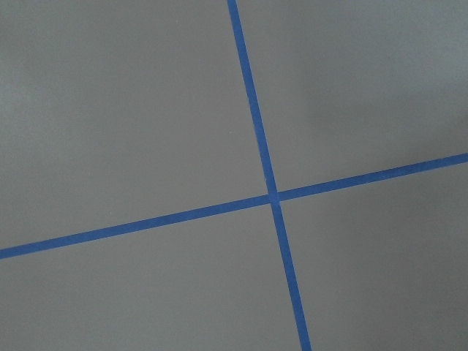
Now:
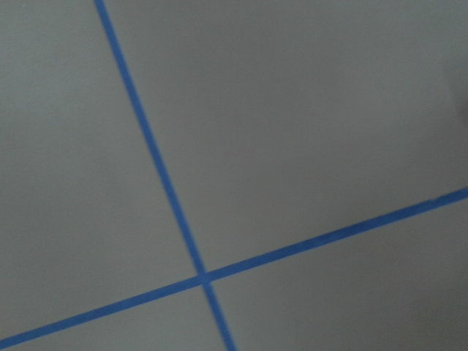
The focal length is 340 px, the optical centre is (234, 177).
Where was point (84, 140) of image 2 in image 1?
[174, 53]
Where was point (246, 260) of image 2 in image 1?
[316, 185]
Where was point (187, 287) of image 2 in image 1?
[256, 204]
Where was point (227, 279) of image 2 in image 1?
[295, 201]
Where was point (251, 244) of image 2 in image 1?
[322, 170]
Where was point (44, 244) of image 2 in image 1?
[116, 147]
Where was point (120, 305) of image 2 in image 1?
[186, 214]
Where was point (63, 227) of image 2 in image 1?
[139, 133]
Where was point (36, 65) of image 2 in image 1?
out of view
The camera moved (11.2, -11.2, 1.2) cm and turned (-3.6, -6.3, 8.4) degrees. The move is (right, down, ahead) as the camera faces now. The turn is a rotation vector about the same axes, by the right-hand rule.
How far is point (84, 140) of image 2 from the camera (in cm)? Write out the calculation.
In image 1: (174, 53)
Lens distortion: small
With the camera's turn undone = (174, 53) rotated by (3.6, 6.3, -8.4) degrees = (192, 38)
Shift in x = 192 - 84 = 108 px
Pixels from centre = 192 - 234 = -42 px
Depth = (focal length × move right - pixels from centre × move ahead) / shift = (340 × 11.2 - (-42) × 1.2) / 108 = (3808 - (-50.4)) / 108 = 3858.4 / 108 = 35.7 cm
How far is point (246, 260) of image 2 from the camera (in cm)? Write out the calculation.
In image 1: (316, 185)
Lens distortion: small
With the camera's turn undone = (316, 185) rotated by (3.6, 6.3, -8.4) degrees = (356, 148)
Shift in y = 148 - 260 = -112 px
Pixels from centre = 148 - 177 = -29 px
Depth = (focal length × move down - pixels from centre × move ahead) / shift = (340 × (-11.2) - (-29) × 1.2) / (-112) = (-3808 - (-34.8)) / (-112) = -3773.2 / (-112) = 33.7 cm
